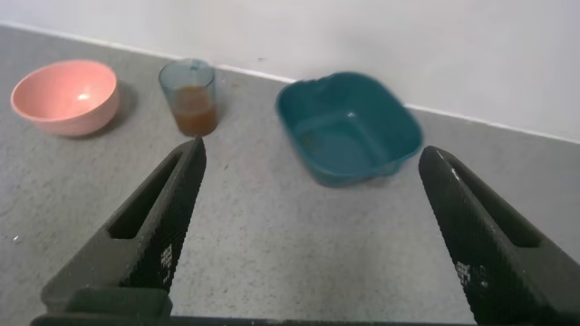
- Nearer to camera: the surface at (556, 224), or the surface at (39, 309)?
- the surface at (39, 309)
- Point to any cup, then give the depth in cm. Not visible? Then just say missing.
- (188, 95), 43.9 cm
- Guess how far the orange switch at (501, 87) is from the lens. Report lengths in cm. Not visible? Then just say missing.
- missing
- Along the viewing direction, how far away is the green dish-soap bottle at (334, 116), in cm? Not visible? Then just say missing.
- missing
